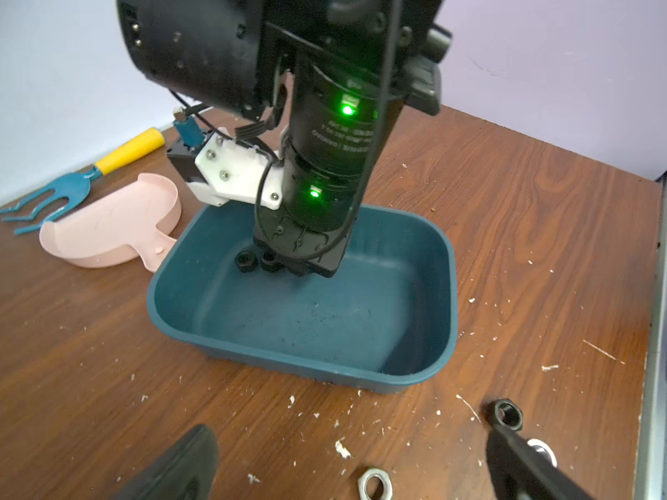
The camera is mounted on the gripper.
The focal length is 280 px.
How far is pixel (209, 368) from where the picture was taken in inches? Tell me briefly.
Roughly 10.0 inches from the viewpoint.
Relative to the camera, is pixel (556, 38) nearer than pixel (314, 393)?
No.
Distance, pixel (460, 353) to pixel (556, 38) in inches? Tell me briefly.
It comes to 19.6 inches.
